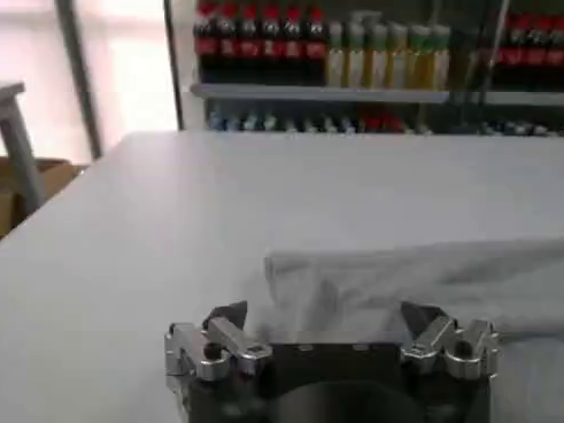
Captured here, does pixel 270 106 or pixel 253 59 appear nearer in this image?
pixel 253 59

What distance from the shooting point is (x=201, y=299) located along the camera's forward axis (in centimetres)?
26.0

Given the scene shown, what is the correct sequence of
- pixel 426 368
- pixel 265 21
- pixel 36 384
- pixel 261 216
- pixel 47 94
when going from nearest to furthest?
pixel 426 368, pixel 36 384, pixel 261 216, pixel 265 21, pixel 47 94

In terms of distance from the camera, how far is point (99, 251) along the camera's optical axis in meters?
0.311

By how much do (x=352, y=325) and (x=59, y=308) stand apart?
18.9 centimetres

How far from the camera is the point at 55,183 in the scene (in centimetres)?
182.8

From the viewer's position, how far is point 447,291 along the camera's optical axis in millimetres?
256

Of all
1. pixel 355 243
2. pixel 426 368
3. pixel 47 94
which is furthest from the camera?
pixel 47 94

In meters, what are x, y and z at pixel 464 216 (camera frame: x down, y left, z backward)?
(0.005, -0.179, -0.360)

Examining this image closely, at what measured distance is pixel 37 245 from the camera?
318 mm

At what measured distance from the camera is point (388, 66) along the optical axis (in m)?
1.268

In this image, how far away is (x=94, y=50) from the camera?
73.52 inches

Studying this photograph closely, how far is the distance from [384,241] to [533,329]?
0.419 ft

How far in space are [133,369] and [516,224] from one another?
34.1 centimetres

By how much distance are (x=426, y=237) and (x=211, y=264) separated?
18.6 cm

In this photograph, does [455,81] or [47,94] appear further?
[47,94]

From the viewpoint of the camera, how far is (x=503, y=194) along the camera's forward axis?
405mm

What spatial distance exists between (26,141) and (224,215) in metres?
0.893

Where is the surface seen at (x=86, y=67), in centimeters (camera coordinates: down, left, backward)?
(-69.9, 94.4, -189.1)

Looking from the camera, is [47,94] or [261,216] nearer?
[261,216]

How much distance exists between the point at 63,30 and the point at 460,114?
175.2cm

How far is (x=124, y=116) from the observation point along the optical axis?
201.1 cm

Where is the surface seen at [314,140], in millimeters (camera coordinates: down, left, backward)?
(-106, -49, -568)
